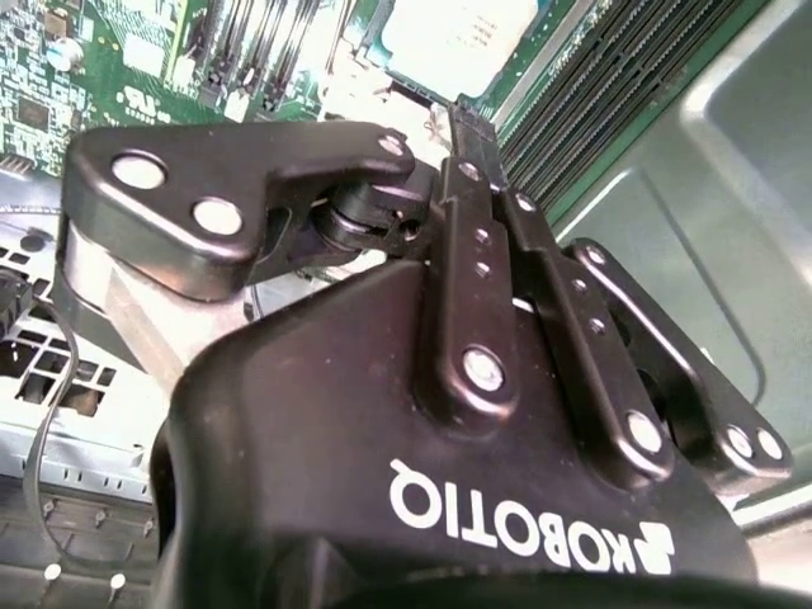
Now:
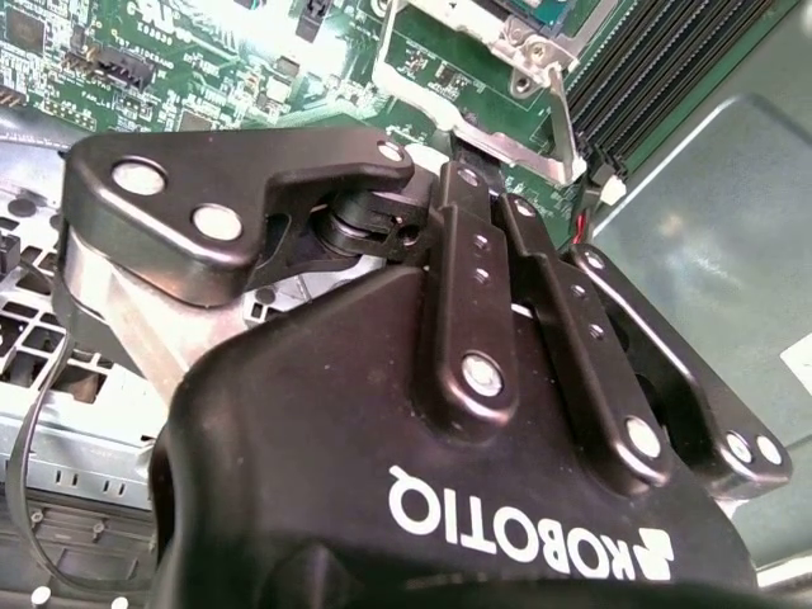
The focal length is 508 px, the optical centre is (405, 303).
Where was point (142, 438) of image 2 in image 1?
[135, 445]
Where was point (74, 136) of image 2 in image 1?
hidden
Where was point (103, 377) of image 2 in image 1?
[102, 394]
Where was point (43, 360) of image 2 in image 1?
[52, 380]
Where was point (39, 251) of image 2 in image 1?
[48, 283]
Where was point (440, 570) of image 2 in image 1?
on the gripper
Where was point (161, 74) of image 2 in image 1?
hidden
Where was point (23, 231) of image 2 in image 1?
[33, 265]
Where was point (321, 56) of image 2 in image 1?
hidden
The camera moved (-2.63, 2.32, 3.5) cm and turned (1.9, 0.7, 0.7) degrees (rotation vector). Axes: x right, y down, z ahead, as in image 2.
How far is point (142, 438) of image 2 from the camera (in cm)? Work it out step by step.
In image 1: (135, 445)
Lens distortion: small
Corrected for the turn = (135, 445) rotated by (-1.9, -0.7, -0.7) degrees = (126, 468)
Shift in y = 468 - 438 = 30 px
Pixels from centre = 468 - 303 = 165 px
Depth = (focal length * move down - pixels from centre * move ahead) / shift = (508 * 2.32 - 165 * 3.5) / 30 = (1178.56 - 577.5) / 30 = 601.06 / 30 = 20.0 cm
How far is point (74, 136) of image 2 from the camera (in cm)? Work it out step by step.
In image 1: hidden, so can't triangulate
Depth: about 20.6 cm
